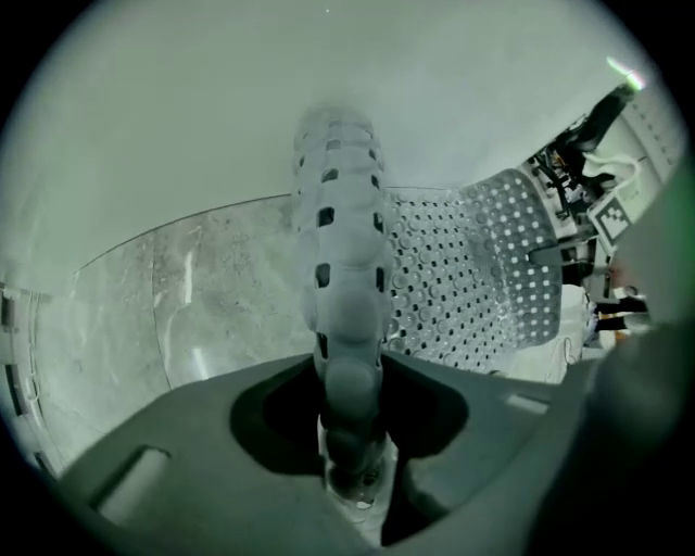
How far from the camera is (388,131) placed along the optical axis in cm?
14.8

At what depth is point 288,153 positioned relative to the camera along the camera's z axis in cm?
14.6

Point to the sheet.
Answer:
(466, 283)

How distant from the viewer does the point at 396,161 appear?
0.186 m
